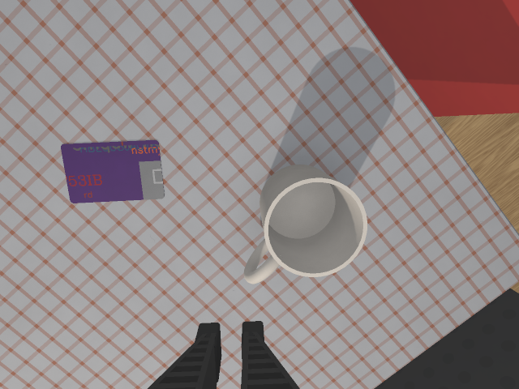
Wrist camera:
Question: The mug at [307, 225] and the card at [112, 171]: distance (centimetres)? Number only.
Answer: 18.6

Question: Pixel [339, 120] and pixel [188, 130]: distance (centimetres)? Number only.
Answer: 13.6

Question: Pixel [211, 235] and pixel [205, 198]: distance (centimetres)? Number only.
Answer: 3.7

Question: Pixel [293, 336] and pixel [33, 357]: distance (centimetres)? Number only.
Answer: 26.8

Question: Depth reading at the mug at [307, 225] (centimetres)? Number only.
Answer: 30.2

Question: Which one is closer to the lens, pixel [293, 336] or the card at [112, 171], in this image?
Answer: card at [112, 171]

